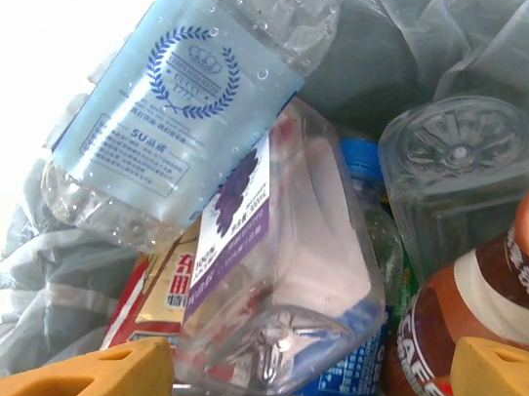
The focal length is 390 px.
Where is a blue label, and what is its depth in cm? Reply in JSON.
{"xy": [191, 92], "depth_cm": 12.6}
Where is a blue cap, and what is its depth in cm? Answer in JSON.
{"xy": [361, 155], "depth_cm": 17.0}
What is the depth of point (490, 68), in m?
0.149
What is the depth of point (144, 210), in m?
0.136
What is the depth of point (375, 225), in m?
0.165
